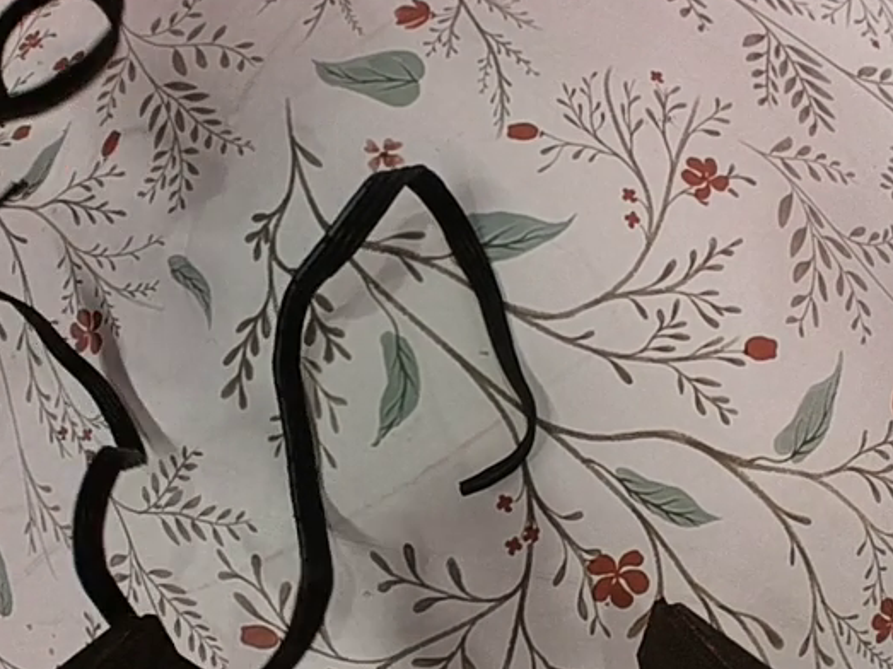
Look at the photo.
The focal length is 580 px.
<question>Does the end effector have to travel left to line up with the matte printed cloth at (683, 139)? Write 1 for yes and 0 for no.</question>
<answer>0</answer>
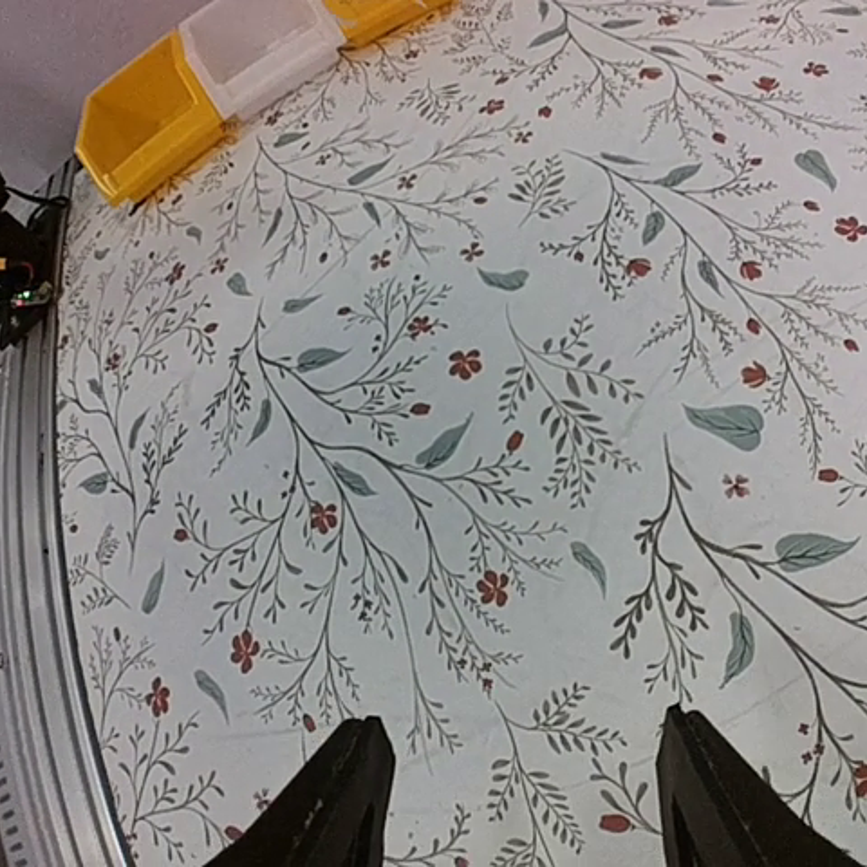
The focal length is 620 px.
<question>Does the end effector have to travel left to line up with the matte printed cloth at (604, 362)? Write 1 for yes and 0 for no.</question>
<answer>0</answer>
